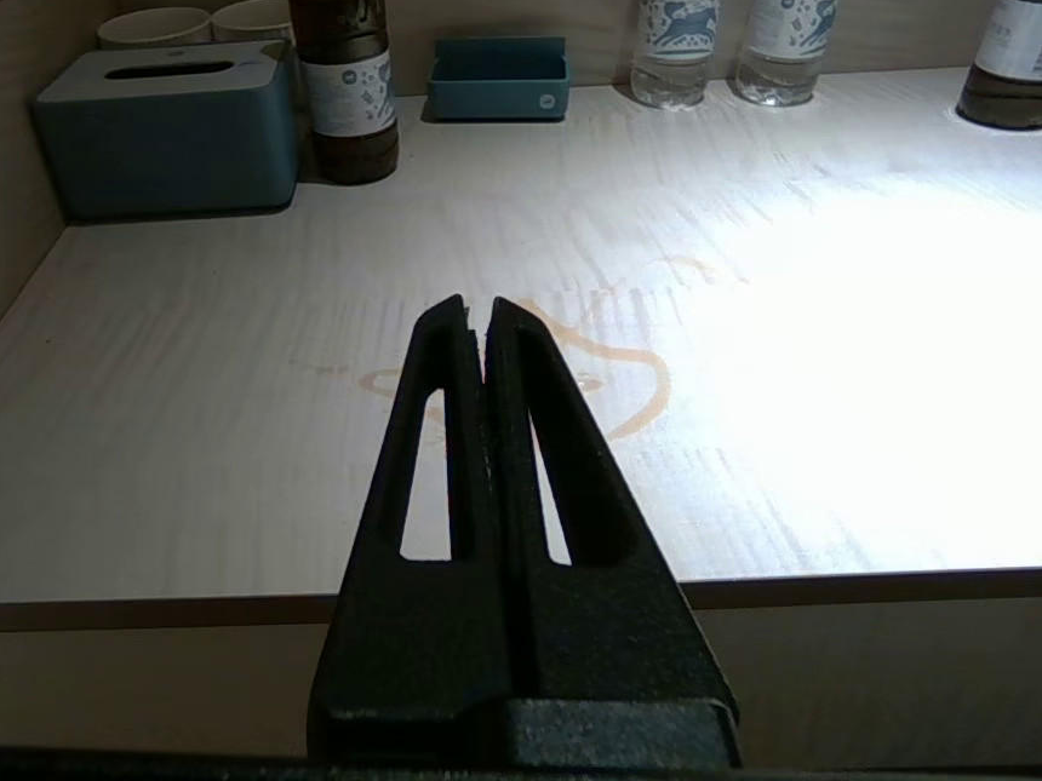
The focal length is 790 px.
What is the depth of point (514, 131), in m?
0.646
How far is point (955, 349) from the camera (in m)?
0.407
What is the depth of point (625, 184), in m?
0.563
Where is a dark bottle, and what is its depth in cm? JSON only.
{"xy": [1026, 56], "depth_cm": 56.6}
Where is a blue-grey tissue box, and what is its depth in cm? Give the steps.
Pixel: (165, 125)
Edge pixels: (40, 141), (294, 123)
Size in the image = √((294 − 40)² + (141 − 123)²) = 255 px
Real size ≈ 16.8 cm
Depth = focal length × real size / size in the image = 790 × 16.8 / 255 = 52.0 cm
